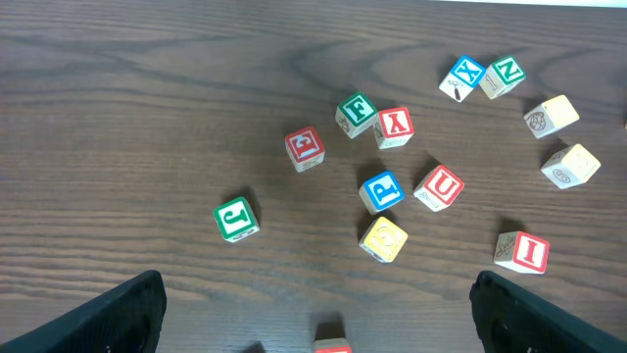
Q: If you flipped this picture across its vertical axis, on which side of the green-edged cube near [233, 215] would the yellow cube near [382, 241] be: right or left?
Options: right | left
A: left
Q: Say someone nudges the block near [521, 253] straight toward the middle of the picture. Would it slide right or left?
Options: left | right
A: left
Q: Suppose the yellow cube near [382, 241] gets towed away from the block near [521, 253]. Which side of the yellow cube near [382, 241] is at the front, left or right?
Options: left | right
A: left
